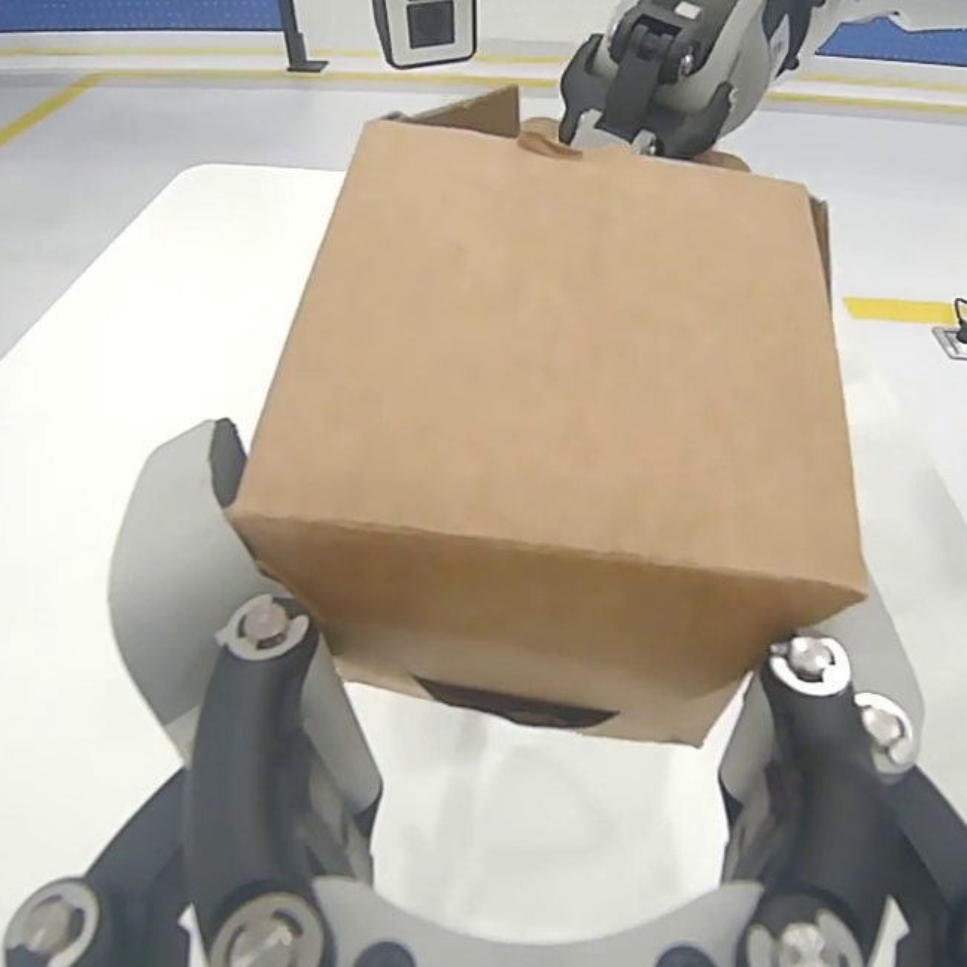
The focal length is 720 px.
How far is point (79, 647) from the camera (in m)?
0.310
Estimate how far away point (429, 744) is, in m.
0.292
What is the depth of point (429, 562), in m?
0.087
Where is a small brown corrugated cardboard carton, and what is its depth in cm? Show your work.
Position in the image: (546, 473)
Edges: (288, 336), (857, 521)
Apparent span = sqrt((857 - 288)^2 + (521 - 336)^2) = 598 px
Physical span ≈ 7.7 cm
Distance from the camera = focal length * physical span / apparent span = 720 * 7.7 / 598 = 9.3 cm
